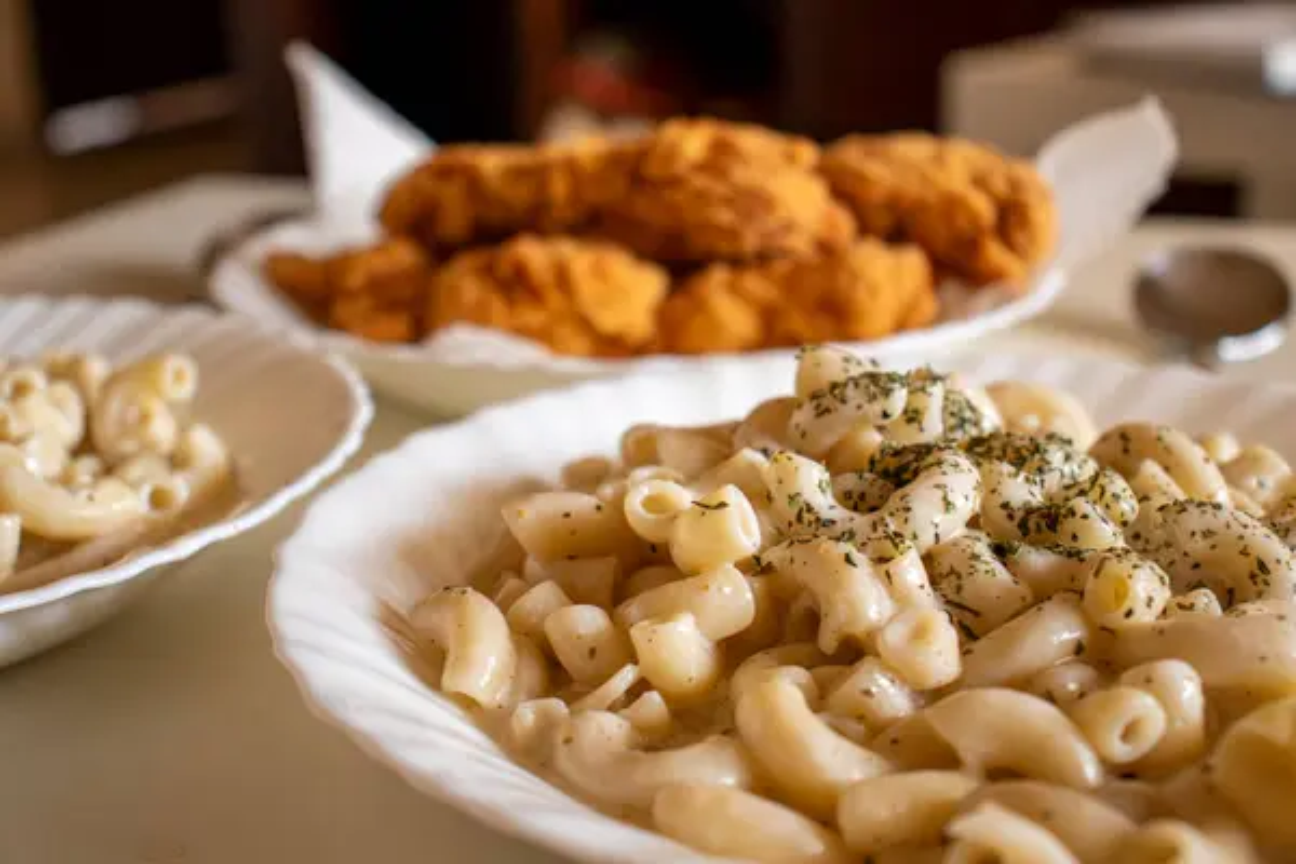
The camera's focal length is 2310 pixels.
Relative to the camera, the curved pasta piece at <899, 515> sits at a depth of 41.5 centimeters.
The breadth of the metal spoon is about 4.1 centimeters.
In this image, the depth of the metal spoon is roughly 61.1 centimeters.
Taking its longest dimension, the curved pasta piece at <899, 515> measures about 3.7 centimeters.
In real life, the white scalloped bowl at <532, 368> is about 19.6 centimeters long.
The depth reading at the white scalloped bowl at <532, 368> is 53.2 centimeters.
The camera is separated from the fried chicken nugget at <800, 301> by 57.9 centimeters.
